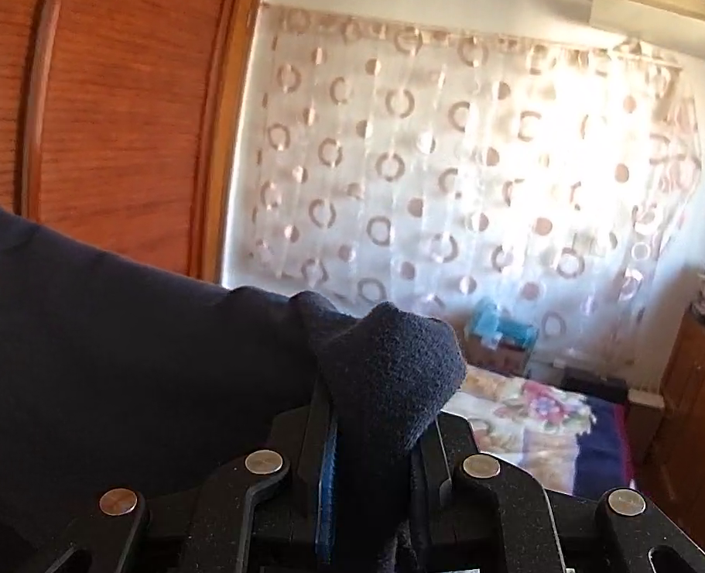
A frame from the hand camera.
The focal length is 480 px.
real distance the spot at pixel column 607, row 479 to the spot at pixel column 475, row 20: 1.95 meters.
curtain pixel: column 474, row 175
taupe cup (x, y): Not in the image.
camera range to the spot at pixel column 87, row 57: 0.93 meters.
